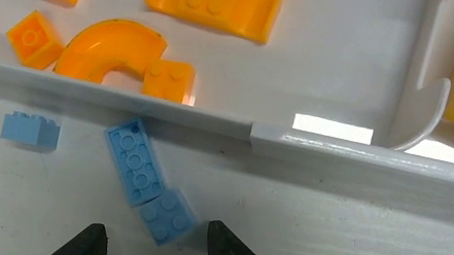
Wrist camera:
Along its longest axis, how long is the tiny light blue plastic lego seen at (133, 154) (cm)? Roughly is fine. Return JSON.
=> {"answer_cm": 3}
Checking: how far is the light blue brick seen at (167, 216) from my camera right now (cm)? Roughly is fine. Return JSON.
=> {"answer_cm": 15}
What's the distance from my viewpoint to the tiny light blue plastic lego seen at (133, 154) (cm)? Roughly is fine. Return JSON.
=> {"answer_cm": 16}
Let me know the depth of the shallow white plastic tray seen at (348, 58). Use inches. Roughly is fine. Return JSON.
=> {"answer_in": 6}
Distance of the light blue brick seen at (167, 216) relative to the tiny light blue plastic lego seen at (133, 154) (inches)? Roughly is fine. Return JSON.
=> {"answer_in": 1}
